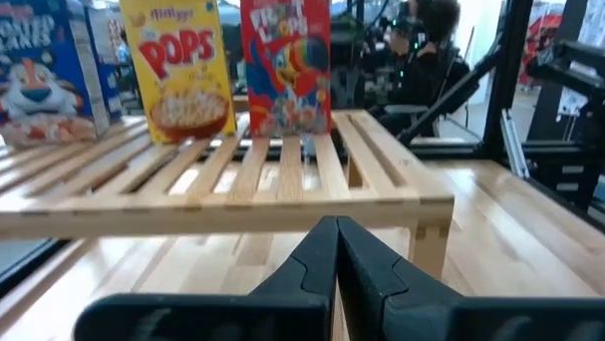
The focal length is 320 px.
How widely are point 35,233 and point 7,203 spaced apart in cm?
2.5

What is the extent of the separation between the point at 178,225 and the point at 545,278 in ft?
1.284

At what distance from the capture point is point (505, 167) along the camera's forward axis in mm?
675

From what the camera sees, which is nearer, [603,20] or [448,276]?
[448,276]

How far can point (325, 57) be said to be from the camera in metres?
0.268

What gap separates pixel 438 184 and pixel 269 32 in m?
0.176

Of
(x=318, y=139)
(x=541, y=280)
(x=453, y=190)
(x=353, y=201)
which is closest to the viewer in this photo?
(x=353, y=201)

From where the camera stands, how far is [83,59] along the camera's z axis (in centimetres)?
28.4

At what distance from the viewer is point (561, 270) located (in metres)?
0.360

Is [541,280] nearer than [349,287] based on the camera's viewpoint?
No

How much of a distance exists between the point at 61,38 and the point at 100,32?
73 mm

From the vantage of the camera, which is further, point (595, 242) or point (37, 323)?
point (595, 242)

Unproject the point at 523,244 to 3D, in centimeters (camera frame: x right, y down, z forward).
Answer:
(28.9, 9.7, 41.0)

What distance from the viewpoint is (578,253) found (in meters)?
0.388

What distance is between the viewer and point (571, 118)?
3003mm

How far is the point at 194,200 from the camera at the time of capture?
0.574ft

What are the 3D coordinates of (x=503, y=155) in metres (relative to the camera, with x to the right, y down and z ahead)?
(0.447, -0.034, 0.702)

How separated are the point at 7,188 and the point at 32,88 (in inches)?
4.62

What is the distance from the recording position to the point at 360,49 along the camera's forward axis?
1.777 ft

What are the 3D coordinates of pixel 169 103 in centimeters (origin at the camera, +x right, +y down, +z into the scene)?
(-11.2, -5.7, 27.6)

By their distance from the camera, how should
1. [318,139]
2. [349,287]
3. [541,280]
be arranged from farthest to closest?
[541,280]
[318,139]
[349,287]

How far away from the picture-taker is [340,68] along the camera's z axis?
21.09 inches

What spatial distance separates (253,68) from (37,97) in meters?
0.188
